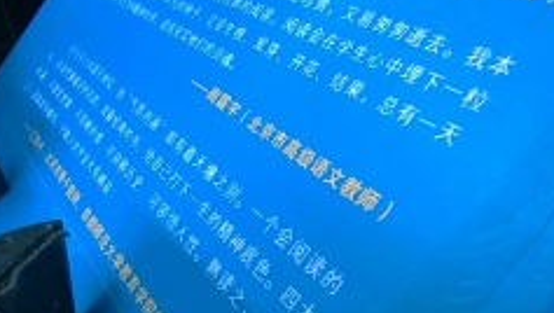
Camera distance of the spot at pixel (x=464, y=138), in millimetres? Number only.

61

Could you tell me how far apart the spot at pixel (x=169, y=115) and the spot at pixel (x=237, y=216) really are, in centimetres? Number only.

2.9

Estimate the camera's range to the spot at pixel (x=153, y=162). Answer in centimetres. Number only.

9.1

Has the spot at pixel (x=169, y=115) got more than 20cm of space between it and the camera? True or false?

false

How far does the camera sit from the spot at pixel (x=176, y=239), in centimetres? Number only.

7.8

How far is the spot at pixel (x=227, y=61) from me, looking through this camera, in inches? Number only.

3.6

